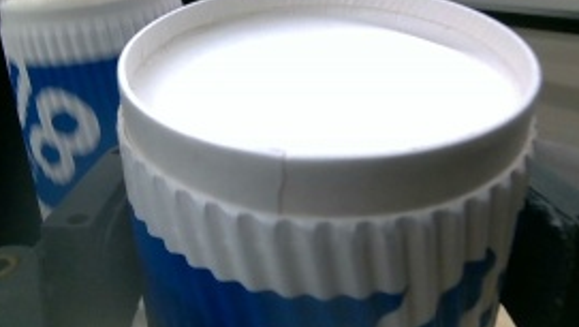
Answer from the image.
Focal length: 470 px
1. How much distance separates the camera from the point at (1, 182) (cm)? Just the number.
124.0
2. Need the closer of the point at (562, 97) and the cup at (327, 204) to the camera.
cup at (327, 204)
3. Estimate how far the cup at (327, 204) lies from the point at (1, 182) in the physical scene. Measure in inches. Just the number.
56.4
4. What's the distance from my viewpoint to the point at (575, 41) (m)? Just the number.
1.409
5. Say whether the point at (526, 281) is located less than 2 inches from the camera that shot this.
No.
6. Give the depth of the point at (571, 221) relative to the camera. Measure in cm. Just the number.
7.2
